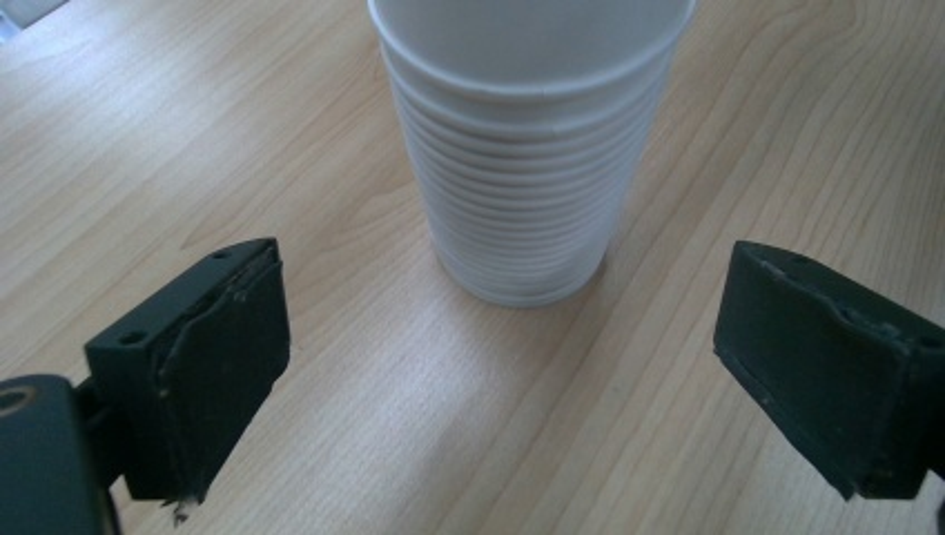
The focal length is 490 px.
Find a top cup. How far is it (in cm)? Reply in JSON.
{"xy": [502, 50], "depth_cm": 9.2}
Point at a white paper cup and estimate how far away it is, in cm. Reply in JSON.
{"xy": [529, 79], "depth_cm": 9.7}
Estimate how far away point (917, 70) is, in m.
0.23
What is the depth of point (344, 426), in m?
0.17
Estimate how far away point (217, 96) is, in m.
0.25
